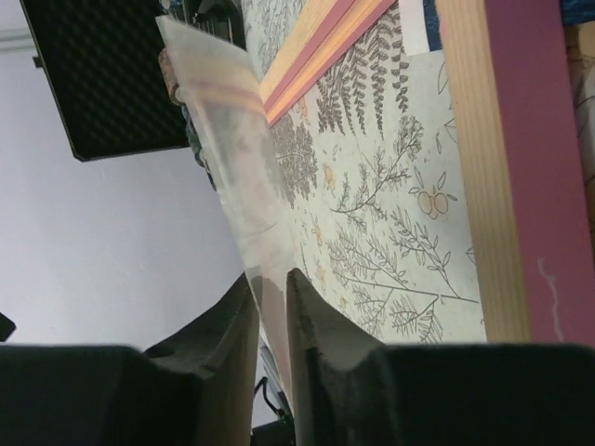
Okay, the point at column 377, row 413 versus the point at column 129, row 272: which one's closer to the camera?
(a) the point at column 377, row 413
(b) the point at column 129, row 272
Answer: a
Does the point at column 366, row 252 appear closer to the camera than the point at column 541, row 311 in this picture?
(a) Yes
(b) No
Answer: b
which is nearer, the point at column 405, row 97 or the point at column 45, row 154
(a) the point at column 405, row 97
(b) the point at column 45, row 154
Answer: a
